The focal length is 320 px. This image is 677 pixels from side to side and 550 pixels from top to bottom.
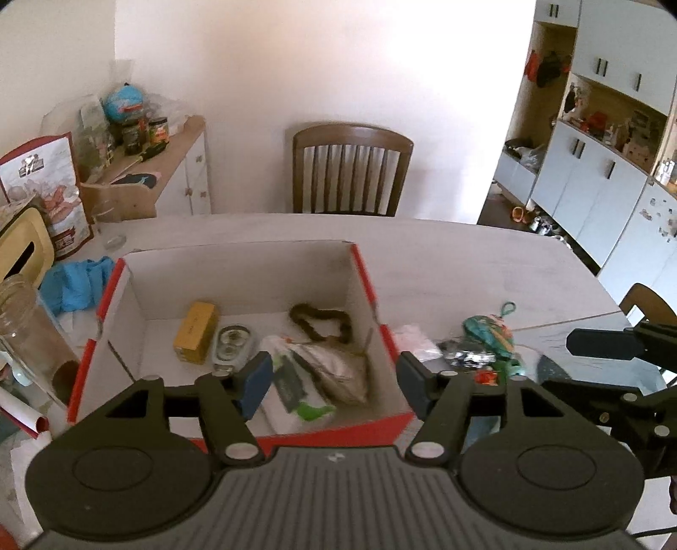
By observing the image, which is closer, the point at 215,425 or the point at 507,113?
the point at 215,425

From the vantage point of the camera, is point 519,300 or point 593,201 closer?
point 519,300

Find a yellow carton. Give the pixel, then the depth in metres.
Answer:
[195,332], 0.330 metres

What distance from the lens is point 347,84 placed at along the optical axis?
97.9 centimetres

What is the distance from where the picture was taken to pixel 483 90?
1030 millimetres

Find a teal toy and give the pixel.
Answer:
(486, 334)

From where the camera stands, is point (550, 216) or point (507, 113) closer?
point (507, 113)

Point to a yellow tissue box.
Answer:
[21,248]

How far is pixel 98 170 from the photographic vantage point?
1.946 ft

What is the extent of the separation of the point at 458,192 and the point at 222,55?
1.163 m

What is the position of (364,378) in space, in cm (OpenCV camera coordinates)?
(2.9, 9.5, 30.0)

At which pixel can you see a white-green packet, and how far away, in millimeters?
[296,391], 281 millimeters

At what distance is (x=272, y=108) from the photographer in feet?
3.268

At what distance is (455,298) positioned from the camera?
0.466m

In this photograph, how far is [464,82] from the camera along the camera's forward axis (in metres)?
1.005

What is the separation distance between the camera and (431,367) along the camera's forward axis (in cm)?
36.8

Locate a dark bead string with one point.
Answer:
[321,323]

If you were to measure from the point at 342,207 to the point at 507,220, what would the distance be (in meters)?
1.850

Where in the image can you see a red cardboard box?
[382, 339]

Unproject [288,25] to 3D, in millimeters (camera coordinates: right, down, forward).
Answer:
(-154, -856, 794)

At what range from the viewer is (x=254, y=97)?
3.128 feet

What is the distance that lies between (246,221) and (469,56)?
1.094 meters

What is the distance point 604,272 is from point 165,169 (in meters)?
2.556
